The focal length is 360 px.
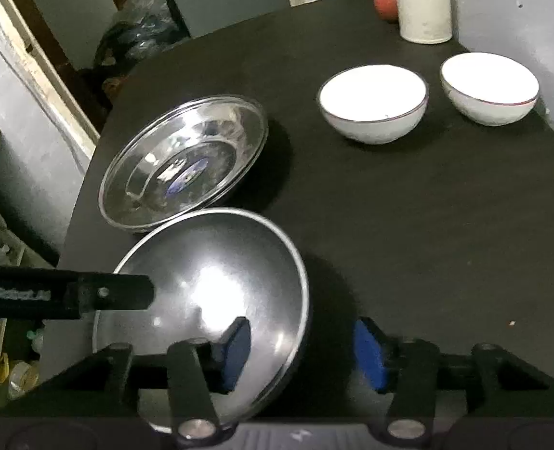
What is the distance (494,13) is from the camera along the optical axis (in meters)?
0.258

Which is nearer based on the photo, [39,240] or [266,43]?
[266,43]

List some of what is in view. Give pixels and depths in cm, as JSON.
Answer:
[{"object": "steel bowl", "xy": [211, 290], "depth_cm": 19.4}, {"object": "stacked plates", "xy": [182, 165], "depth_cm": 32.2}]

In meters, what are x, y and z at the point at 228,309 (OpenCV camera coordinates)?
(-0.027, 0.045, 0.189)

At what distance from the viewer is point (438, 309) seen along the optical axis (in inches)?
7.23

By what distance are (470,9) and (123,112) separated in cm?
47.1

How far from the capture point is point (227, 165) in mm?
296

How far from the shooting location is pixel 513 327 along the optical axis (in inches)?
6.34

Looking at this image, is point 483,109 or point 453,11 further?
point 453,11

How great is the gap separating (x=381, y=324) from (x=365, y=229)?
0.222 ft

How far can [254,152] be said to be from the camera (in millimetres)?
257

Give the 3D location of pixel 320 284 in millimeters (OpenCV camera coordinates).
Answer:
(27, 36, 218)

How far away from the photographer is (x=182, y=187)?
302 mm

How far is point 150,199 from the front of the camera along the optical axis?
0.308 metres

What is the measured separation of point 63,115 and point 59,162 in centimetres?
16.8

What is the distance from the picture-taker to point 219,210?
190 mm

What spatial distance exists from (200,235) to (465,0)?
36.9 cm
